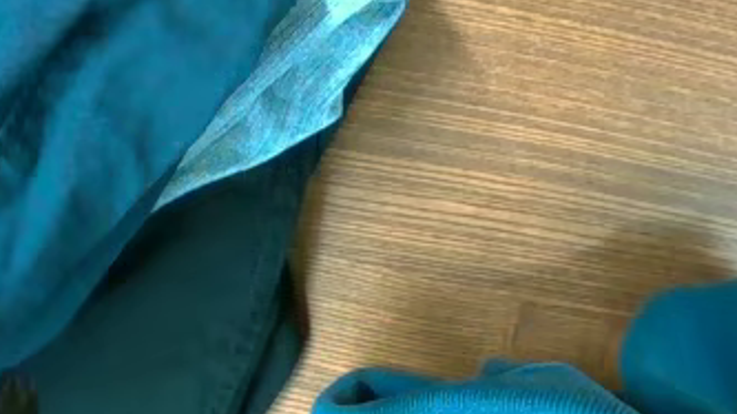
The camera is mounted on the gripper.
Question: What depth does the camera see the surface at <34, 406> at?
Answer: Its depth is about 3.9 in.

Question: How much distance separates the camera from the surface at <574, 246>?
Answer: The surface at <574, 246> sits about 11.1 in away.

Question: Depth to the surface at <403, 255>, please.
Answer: It's roughly 11.0 in from the lens.

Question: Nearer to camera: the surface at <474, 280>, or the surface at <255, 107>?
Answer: The surface at <255, 107> is nearer.

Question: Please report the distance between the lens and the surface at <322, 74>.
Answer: Roughly 8.3 in.

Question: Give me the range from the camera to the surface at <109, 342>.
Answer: The depth is 9.4 in.

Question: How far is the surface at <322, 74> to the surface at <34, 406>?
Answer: approx 5.3 in

